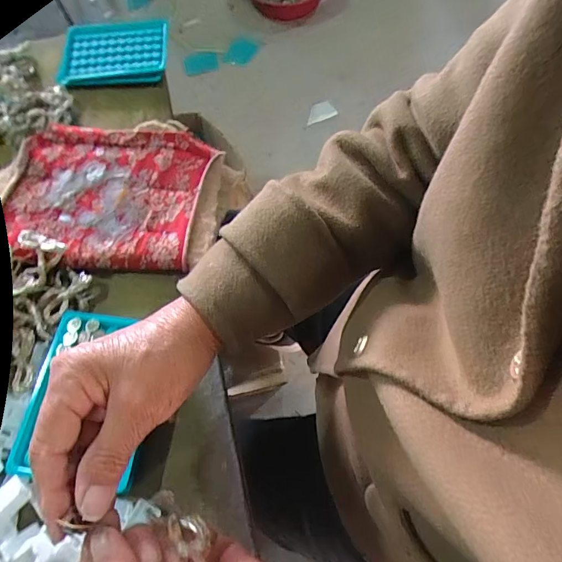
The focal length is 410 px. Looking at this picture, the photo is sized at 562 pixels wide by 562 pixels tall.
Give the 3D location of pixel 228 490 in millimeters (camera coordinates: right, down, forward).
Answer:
(-41, 164, 322)

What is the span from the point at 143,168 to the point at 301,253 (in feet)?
0.823

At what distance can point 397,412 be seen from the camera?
208 millimetres

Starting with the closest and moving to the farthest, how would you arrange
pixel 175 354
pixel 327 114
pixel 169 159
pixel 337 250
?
pixel 175 354 → pixel 337 250 → pixel 169 159 → pixel 327 114

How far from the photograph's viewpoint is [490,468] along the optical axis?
173 millimetres

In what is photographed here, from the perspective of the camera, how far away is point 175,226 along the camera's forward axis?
1.318ft

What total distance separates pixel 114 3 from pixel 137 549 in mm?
2126

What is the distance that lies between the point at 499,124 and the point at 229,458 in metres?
0.295

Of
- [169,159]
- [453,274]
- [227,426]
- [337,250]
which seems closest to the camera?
[453,274]

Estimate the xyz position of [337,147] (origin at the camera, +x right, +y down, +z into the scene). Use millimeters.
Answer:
(41, -96, 297)

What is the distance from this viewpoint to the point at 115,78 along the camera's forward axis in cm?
49.2

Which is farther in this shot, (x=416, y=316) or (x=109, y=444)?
(x=416, y=316)

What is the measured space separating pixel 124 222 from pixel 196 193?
0.077 meters

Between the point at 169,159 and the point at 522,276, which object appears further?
the point at 169,159

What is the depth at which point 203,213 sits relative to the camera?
41.1 cm

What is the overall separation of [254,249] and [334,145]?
0.105 meters

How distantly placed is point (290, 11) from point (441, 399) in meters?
1.828

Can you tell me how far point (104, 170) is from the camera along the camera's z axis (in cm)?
42.6

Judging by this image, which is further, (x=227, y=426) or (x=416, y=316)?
(x=227, y=426)

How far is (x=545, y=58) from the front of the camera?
163 millimetres

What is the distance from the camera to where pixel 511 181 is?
179mm

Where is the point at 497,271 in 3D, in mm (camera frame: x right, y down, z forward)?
(97, -4, 185)

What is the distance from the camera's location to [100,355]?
22.2 centimetres
